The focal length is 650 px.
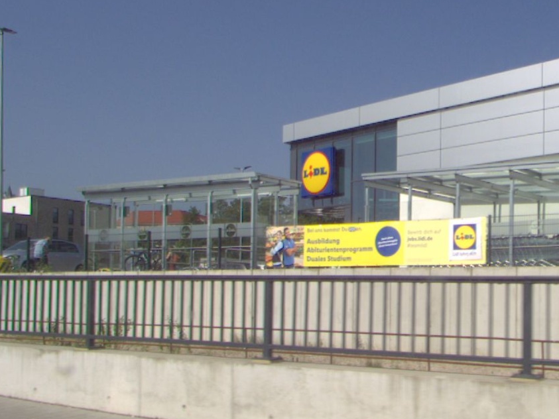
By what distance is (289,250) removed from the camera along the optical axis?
16790 millimetres

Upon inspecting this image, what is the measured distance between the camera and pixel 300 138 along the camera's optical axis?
29.9 m

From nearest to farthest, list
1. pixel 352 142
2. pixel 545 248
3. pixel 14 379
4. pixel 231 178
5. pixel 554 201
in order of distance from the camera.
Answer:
pixel 14 379, pixel 545 248, pixel 231 178, pixel 554 201, pixel 352 142

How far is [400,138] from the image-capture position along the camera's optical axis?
83.8 ft

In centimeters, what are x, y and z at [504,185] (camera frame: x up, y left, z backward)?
(77, -701, -1969)

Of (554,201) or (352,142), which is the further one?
(352,142)

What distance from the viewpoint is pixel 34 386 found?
303 inches

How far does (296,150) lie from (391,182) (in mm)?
10379

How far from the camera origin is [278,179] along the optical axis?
18882 mm

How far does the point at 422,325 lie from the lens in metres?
14.3

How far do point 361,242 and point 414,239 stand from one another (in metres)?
1.41

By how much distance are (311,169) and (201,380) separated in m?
22.8

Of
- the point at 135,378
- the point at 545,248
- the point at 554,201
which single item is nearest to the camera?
the point at 135,378

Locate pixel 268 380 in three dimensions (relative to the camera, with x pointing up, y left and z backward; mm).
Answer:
(-1454, 92, -5773)

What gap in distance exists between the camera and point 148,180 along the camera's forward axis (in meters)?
20.2

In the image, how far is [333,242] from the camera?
16.1 meters

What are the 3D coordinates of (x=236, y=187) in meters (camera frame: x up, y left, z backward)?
(0.56, 1.14, -18.69)

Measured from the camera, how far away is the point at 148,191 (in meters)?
20.5

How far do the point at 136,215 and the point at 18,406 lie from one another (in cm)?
1636

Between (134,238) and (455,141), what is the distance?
11513 mm

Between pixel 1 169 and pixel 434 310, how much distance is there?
54.5 ft

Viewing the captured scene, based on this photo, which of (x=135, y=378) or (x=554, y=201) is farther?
(x=554, y=201)

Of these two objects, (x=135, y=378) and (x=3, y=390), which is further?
(x=3, y=390)
